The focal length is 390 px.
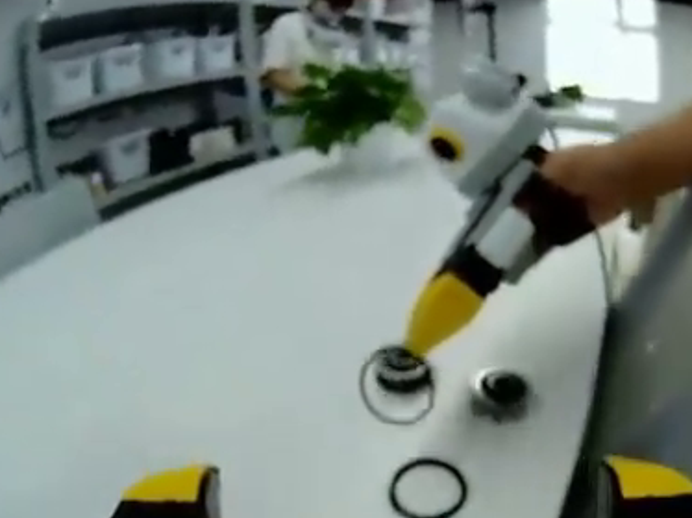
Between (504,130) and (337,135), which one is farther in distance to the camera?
(337,135)

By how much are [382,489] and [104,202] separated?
7.358ft

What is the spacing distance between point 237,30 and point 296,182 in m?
2.22

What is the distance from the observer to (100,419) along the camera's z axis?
0.925ft

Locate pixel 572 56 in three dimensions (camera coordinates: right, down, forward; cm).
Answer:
(268.8, -260.8, 384.0)

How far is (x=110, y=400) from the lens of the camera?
305 millimetres

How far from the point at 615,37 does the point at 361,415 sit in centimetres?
529.1

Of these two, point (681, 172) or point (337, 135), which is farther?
point (337, 135)

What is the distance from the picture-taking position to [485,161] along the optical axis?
231 mm

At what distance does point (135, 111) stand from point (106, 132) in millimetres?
249

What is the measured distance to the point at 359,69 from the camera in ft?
2.93

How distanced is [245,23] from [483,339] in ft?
8.82

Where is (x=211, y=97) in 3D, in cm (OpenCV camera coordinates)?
(-104.2, -122.5, 269.9)

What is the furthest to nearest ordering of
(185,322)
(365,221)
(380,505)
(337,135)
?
(337,135)
(365,221)
(185,322)
(380,505)

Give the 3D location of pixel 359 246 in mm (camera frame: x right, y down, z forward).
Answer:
(19, -17, 541)

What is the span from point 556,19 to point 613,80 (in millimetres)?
1077

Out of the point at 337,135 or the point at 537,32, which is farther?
the point at 537,32

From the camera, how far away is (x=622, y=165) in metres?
0.22

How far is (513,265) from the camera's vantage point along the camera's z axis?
0.666 ft

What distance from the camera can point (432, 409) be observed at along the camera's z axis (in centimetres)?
25.6

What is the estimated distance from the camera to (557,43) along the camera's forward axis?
390.2 centimetres

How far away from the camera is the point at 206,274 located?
0.53 metres

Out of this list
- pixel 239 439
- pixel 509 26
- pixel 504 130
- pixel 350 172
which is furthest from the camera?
pixel 509 26
